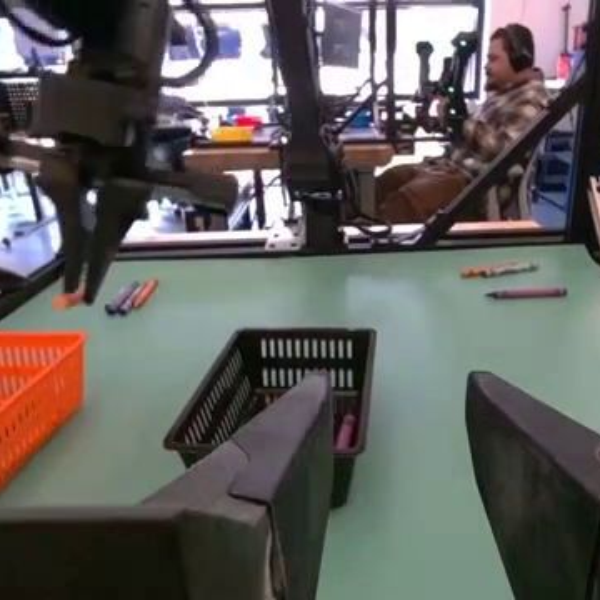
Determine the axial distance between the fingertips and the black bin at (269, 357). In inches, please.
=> 12.1
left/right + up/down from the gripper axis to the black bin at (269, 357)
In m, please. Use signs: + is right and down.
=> (-0.078, 0.139)
